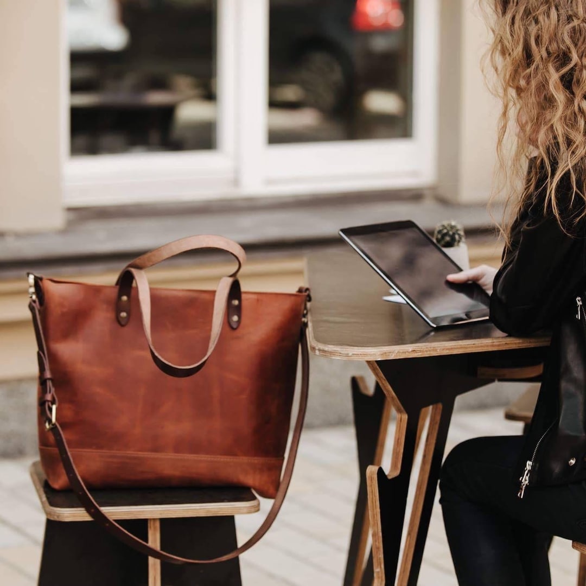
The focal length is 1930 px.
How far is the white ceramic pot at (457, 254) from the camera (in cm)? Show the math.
Opposite edges: (460, 243), (467, 269)
Physical span ~ 6.5 cm
Span in the image = sqrt((467 - 460)**2 + (269 - 243)**2) = 27 px
Depth = focal length * physical span / span in the image = 1930 * 6.5 / 27 = 464.6 cm
